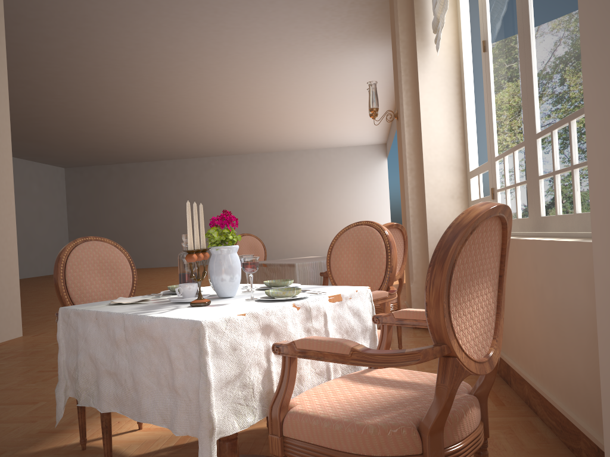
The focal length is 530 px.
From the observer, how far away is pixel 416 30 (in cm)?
445

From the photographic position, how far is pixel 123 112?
1232cm

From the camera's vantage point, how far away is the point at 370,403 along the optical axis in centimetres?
137

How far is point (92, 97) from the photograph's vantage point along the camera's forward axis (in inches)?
433

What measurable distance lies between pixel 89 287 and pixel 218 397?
1283mm

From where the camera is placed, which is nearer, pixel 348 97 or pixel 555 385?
pixel 555 385

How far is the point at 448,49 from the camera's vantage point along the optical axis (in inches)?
174

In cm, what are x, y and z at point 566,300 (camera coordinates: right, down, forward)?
(97, 24, 195)

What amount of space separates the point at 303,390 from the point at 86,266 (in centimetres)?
130

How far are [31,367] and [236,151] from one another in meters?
15.3

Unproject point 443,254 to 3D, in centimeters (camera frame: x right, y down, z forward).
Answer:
(30, 4, 114)

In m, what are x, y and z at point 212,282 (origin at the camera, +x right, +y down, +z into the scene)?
(-0.31, 0.16, 1.78)

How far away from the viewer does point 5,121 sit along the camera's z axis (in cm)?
543

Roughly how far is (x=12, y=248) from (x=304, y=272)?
11.1 feet

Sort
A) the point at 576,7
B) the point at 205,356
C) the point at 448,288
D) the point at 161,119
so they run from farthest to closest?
the point at 161,119 → the point at 576,7 → the point at 205,356 → the point at 448,288

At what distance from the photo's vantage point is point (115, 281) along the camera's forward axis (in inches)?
97.5

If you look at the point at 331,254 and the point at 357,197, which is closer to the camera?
the point at 331,254

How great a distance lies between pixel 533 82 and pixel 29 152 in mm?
17117

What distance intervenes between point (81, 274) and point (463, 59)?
3393 millimetres

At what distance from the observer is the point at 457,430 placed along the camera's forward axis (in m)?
1.26

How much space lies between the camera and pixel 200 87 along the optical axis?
421 inches

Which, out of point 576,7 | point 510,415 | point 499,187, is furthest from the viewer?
point 499,187

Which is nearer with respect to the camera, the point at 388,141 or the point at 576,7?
the point at 576,7
